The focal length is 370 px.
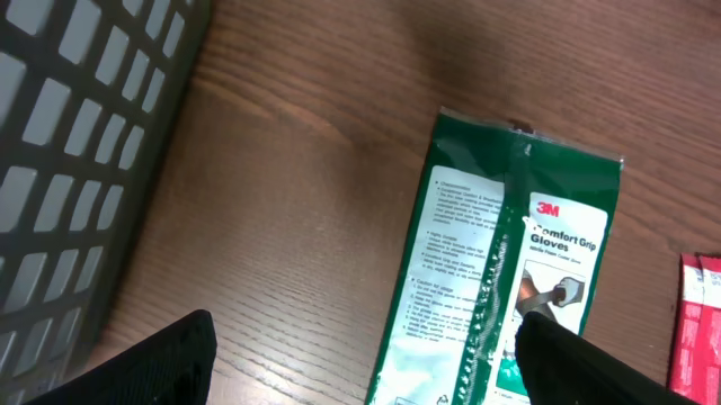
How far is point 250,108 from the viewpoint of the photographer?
0.872 ft

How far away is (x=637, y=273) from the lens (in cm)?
26.0

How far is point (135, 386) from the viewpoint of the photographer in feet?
0.213

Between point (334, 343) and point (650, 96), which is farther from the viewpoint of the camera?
point (650, 96)

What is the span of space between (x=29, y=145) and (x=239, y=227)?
0.430 ft

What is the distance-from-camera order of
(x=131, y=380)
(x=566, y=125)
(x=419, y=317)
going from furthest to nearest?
(x=566, y=125)
(x=419, y=317)
(x=131, y=380)

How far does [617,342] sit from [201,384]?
28.0cm

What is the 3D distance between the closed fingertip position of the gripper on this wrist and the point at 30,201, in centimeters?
14.8

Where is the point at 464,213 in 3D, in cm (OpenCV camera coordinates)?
(6.9, 0.7, 24.8)

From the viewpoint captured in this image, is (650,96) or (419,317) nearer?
(419,317)

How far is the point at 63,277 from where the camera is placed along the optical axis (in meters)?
0.183

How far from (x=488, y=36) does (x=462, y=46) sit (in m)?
0.022

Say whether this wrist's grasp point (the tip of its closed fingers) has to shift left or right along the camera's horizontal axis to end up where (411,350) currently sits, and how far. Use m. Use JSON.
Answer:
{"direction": "right", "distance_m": 0.033}

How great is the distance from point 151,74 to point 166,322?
0.532ft

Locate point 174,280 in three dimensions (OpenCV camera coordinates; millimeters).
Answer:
(-131, 54, 253)

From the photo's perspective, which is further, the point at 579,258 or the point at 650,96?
the point at 650,96

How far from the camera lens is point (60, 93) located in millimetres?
146

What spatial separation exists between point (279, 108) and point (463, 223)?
15.4 cm

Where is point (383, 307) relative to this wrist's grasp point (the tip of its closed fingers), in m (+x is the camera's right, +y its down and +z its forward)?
(0.015, 0.039, 0.159)

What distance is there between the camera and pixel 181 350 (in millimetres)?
81

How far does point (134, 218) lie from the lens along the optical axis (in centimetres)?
24.7

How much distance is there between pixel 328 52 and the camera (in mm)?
272

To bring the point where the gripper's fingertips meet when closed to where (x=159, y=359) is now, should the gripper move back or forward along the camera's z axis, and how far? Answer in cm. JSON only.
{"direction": "back", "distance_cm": 2.3}

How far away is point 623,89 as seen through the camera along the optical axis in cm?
27.5

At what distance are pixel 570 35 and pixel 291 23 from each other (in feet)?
0.700

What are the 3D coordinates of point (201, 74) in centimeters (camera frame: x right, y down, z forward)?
(-11.9, -9.4, 26.7)

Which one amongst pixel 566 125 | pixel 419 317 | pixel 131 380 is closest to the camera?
pixel 131 380
